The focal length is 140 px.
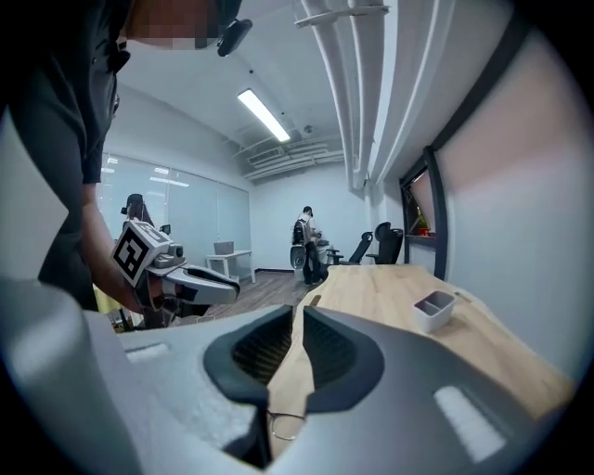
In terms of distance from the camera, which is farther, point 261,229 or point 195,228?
point 261,229

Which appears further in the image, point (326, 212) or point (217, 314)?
point (326, 212)

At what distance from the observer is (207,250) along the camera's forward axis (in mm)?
2547

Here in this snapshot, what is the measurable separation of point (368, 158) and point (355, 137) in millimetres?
433

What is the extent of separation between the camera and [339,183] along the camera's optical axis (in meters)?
3.211

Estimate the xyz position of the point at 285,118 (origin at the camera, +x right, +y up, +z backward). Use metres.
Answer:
(-0.241, 2.305, -2.281)

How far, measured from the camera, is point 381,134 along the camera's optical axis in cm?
110.7

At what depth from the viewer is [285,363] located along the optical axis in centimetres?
27.4

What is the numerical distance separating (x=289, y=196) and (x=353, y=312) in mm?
3464

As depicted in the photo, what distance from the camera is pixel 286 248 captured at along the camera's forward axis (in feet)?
12.066

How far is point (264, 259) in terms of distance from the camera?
3.884 meters

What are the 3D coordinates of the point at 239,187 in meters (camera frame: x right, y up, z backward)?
(-1.552, 1.266, -3.498)

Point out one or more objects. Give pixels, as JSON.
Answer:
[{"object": "glasses", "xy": [284, 422]}]

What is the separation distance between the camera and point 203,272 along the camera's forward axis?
21.2 centimetres

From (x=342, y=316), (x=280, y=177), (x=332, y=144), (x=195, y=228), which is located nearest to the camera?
(x=342, y=316)

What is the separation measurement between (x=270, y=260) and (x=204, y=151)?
10.190 feet

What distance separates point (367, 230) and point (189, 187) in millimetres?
3659

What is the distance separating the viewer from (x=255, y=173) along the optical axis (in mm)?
3559
